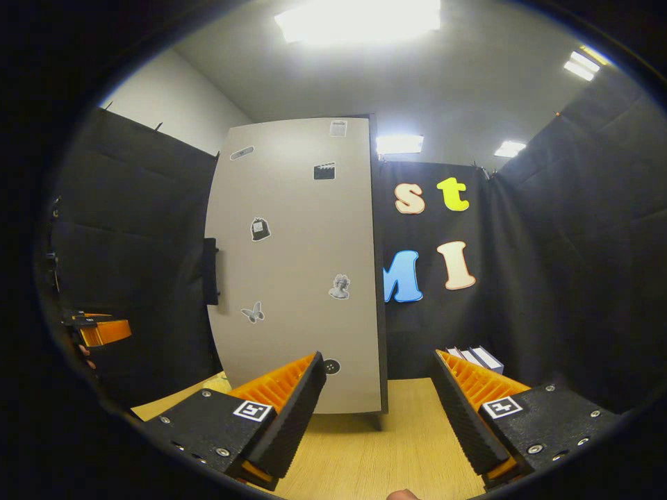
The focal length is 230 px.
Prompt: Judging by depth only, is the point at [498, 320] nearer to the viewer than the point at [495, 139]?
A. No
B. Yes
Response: B. Yes

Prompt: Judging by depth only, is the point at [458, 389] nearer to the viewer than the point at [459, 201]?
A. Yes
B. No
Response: A. Yes

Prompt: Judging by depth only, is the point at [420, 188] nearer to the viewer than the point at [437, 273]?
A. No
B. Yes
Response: A. No

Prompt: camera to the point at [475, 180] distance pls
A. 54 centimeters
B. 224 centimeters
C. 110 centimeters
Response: C. 110 centimeters

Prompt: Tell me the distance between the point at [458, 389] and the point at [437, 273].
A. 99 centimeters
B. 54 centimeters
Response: A. 99 centimeters

